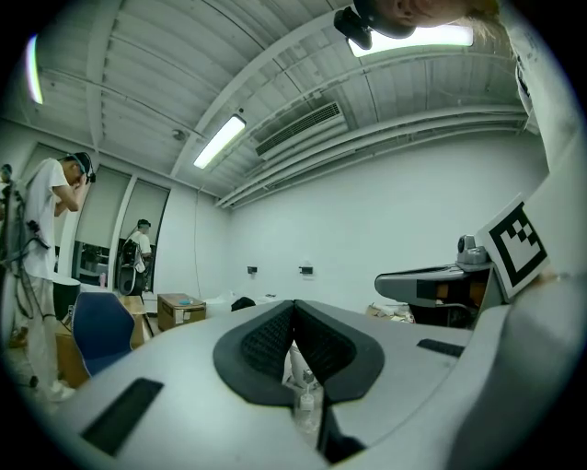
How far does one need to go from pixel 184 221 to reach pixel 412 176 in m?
4.26

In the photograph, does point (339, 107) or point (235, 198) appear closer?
point (339, 107)

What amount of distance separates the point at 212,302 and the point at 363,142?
3536 millimetres

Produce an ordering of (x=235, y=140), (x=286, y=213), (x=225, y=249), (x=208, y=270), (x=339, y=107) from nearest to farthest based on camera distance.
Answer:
(x=339, y=107)
(x=235, y=140)
(x=286, y=213)
(x=208, y=270)
(x=225, y=249)

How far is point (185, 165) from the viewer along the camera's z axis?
228.9 cm

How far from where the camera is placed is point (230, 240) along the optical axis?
11.210ft

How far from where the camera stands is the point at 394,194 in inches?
60.88

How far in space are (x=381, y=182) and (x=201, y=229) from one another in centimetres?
370.9

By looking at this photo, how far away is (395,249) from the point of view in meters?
1.45

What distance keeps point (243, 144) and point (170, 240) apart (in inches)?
96.00

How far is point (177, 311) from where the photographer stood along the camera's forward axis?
4.540 feet

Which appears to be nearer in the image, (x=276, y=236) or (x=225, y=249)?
(x=276, y=236)

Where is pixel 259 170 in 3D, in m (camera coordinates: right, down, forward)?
(-0.635, -1.210, 2.461)

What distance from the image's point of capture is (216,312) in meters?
2.17

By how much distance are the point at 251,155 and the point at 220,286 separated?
306.8 centimetres

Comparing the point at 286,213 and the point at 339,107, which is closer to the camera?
the point at 339,107

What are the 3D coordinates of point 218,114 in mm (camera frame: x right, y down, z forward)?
(-1045, -1670, 1435)

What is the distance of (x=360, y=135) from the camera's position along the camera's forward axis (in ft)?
4.72

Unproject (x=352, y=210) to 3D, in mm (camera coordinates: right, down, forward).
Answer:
(822, -337, 1833)

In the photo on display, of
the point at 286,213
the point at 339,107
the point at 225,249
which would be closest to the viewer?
the point at 339,107

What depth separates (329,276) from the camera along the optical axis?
6.039 feet

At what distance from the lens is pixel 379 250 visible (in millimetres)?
1550

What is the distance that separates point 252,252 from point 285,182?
1586mm
